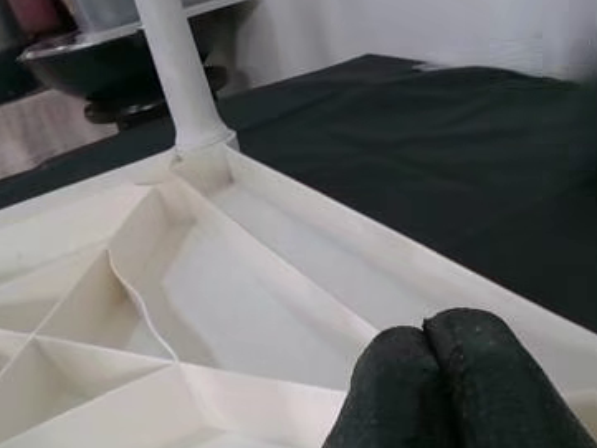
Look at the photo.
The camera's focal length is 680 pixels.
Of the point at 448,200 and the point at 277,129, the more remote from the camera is the point at 277,129.
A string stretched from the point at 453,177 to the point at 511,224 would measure 10.8 cm.
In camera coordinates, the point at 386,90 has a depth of 83.1 cm.
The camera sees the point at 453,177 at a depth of 51.5 cm.
